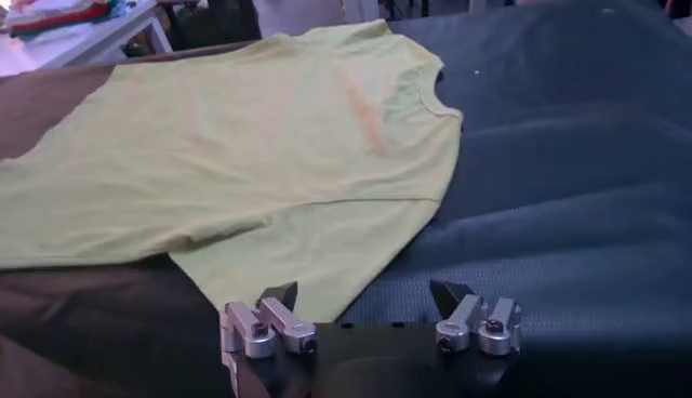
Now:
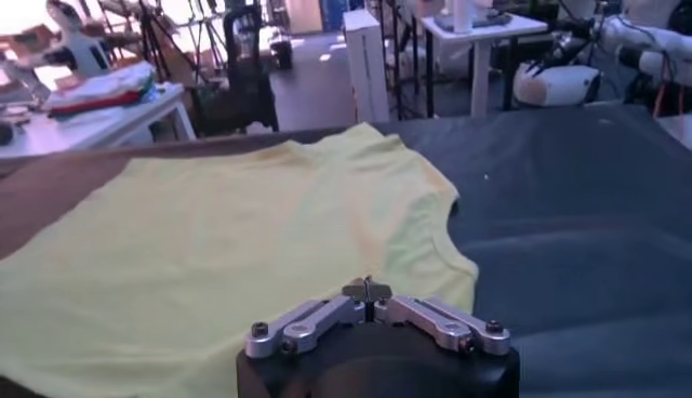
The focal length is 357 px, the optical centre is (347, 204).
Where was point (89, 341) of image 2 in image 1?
[94, 238]
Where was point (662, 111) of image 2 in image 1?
[673, 10]
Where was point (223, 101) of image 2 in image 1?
[202, 19]
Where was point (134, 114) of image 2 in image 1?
[105, 30]
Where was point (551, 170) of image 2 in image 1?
[548, 60]
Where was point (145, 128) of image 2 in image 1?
[119, 49]
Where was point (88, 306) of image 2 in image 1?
[87, 210]
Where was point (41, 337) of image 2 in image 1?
[48, 238]
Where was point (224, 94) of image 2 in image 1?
[203, 12]
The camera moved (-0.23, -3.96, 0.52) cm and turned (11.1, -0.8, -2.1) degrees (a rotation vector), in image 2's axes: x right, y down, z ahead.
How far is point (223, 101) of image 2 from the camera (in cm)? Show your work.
Same point in image 1: (202, 19)
Lens distortion: small
Without the rotation = (202, 19) rotated by (-11.1, 0.8, 2.1) degrees = (224, 96)
Disparity in y = 96 − 101 = -5 px, too small to triangulate
Estimated depth ≈ 201.4 cm
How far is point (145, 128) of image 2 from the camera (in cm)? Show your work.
Same point in image 1: (119, 49)
Lens distortion: small
Without the rotation = (119, 49) rotated by (-11.1, 0.8, 2.1) degrees = (144, 119)
Disparity in y = 119 − 128 = -9 px, too small to triangulate
Estimated depth ≈ 112.4 cm
